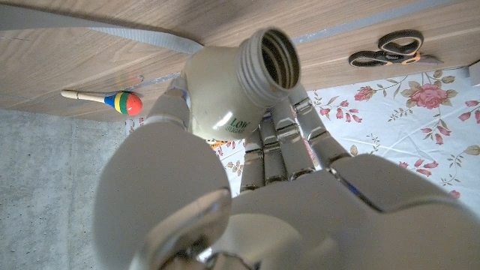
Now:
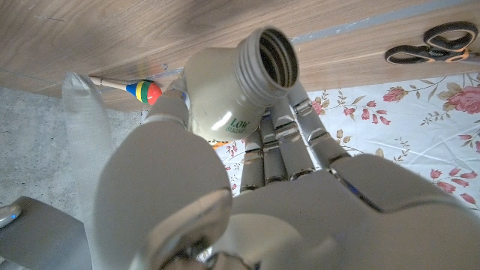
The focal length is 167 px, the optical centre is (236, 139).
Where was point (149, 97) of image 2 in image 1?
[129, 108]
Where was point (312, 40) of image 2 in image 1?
hidden
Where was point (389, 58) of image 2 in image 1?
[352, 63]
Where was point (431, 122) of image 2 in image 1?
[397, 118]
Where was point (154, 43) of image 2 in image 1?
[126, 57]
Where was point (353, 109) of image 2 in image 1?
[328, 109]
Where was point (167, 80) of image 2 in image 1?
[147, 90]
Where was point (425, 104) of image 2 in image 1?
[391, 102]
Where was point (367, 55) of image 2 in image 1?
[333, 60]
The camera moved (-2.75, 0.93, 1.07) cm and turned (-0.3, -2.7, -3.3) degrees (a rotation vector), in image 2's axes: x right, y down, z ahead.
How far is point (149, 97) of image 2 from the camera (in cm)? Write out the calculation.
Match in image 1: (129, 108)
Lens distortion: small
Corrected for the turn = (129, 108) rotated by (0.3, 2.7, 3.3) degrees = (142, 102)
Shift in x = 142 - 149 = -7 px, too small to triangulate
Estimated depth ~ 45.3 cm
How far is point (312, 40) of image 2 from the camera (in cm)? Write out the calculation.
Match in image 1: hidden, so can't triangulate
Estimated depth ~ 27.5 cm
